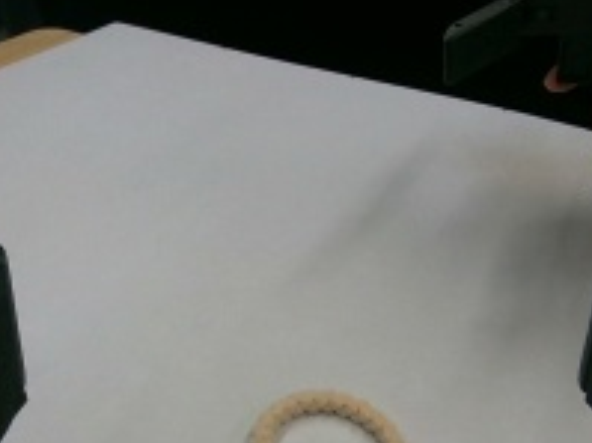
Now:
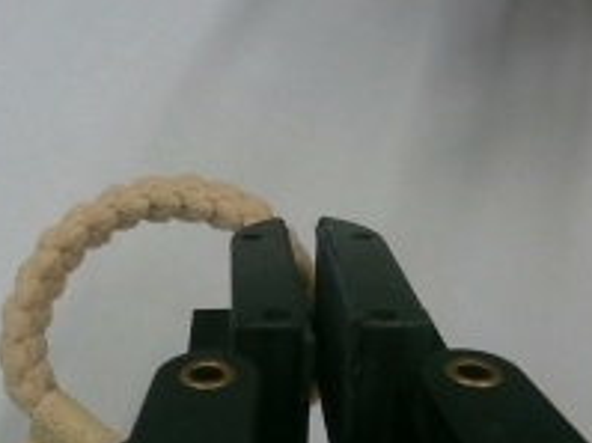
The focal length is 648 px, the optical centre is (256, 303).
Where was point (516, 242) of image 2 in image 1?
[548, 395]
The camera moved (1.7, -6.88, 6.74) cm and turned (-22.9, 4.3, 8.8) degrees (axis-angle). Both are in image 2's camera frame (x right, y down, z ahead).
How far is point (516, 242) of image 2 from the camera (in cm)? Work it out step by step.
Match in image 1: (548, 395)
Lens distortion: small
Without the rotation = (548, 395) rotated by (22.9, -4.3, -8.8) degrees = (491, 90)
Shift in y = 90 − 242 = -152 px
Pixels from centre = 90 − 303 = -213 px
Depth = (focal length × move down − pixels from centre × move ahead) ÷ shift = (648 × (-6.88) − (-213) × 6.74) ÷ (-152) = (-4458.24 − (-1435.62)) ÷ (-152) = -3022.62 ÷ (-152) = 19.9 cm
